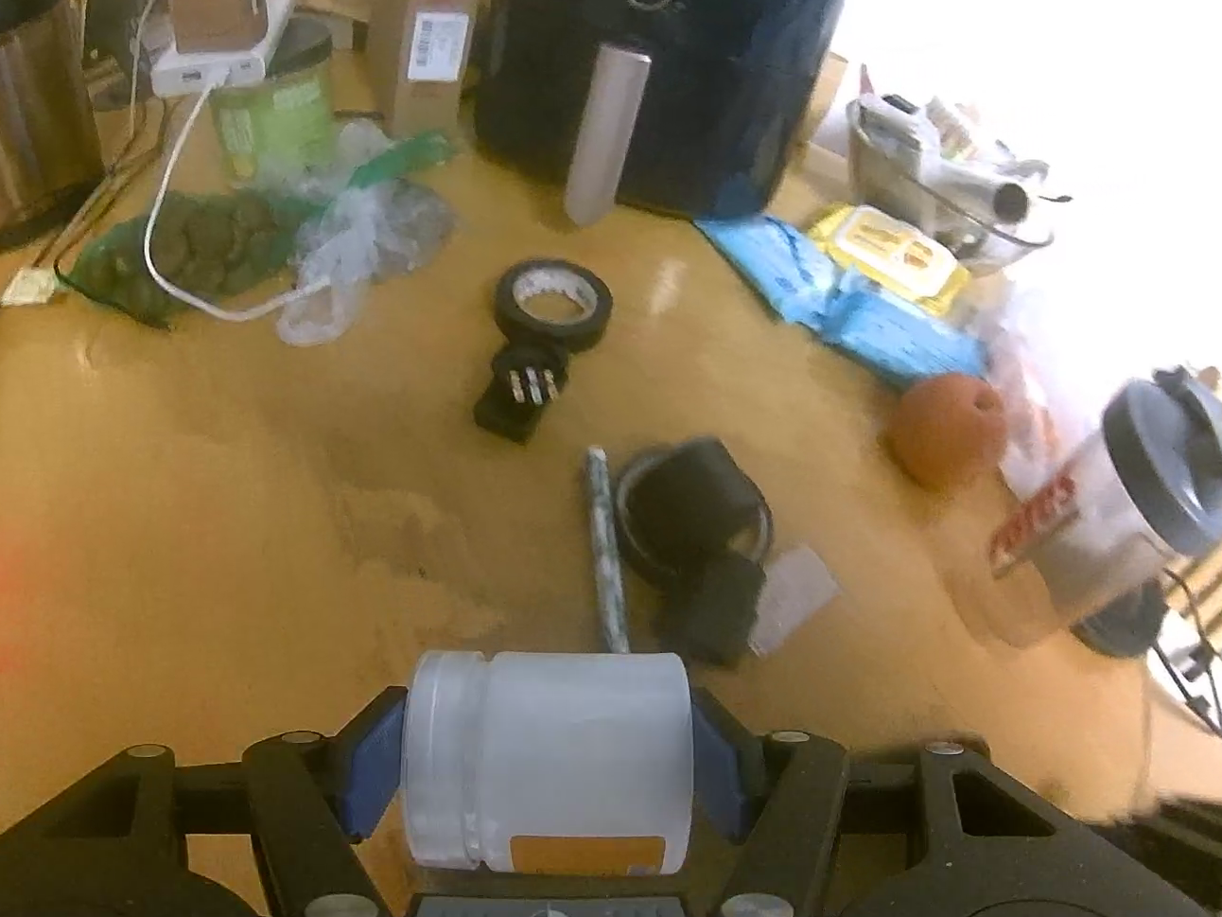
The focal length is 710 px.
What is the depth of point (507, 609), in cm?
33.2
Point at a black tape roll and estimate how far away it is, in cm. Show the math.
Location: (530, 280)
Opposite edges: (496, 294), (610, 313)
Size in the image = √((610 - 496)² + (313 - 294)²) = 116 px
True size ≈ 7.0 cm
Depth = focal length × true size / size in the image = 710 × 7.0 / 116 = 42.8 cm
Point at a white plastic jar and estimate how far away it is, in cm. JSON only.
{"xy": [534, 763], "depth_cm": 12.5}
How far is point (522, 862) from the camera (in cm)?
12.7
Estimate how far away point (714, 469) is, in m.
0.317
